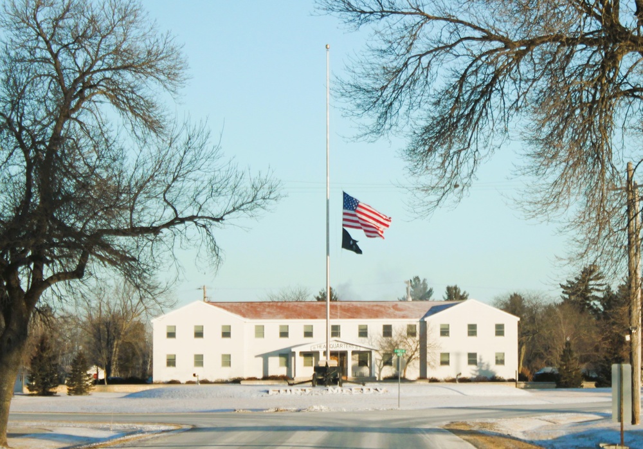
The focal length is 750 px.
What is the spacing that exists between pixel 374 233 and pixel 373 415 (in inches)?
382

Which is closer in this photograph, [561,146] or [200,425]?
[561,146]

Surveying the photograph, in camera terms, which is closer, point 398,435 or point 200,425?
point 398,435

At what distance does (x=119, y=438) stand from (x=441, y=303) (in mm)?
52609

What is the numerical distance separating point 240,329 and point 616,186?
5659 cm

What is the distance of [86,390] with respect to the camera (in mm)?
56438

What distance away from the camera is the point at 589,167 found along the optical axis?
10906 millimetres

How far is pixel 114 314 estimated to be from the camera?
72.0 meters

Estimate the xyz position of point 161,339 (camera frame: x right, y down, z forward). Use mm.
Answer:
(-13904, 9987, 65688)

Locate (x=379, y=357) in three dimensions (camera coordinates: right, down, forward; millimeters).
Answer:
(5006, 11477, 64938)

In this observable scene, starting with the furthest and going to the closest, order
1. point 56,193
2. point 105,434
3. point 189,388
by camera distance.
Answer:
point 189,388 > point 105,434 > point 56,193

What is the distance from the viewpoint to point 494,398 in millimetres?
45438

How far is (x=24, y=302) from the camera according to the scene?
730 inches

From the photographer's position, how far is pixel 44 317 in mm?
20828

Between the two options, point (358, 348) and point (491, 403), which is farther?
point (358, 348)

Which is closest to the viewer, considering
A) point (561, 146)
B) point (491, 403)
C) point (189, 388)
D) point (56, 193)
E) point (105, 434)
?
point (561, 146)

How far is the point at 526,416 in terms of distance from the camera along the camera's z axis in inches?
1177

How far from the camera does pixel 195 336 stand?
65.6 m

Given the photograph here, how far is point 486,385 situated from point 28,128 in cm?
4341

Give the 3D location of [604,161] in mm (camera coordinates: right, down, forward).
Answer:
(4010, -890, 10711)

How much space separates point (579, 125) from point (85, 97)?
41.6 feet

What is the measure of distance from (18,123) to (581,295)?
481 inches

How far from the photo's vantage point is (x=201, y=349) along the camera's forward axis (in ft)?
215
